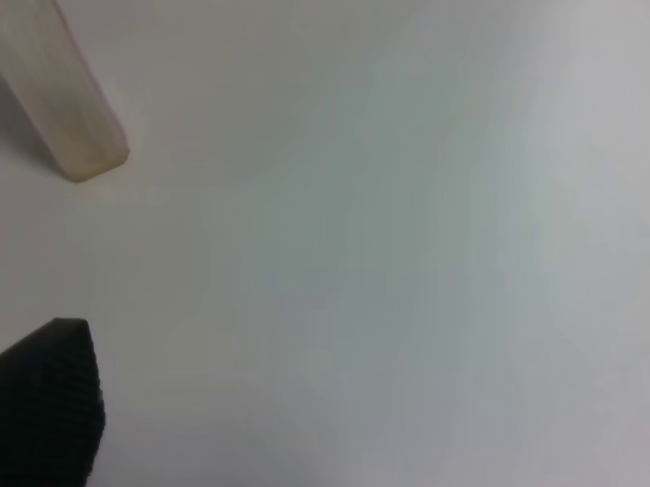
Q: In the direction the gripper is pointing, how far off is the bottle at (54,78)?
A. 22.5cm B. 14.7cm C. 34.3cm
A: C
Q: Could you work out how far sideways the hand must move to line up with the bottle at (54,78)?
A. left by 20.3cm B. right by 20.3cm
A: A
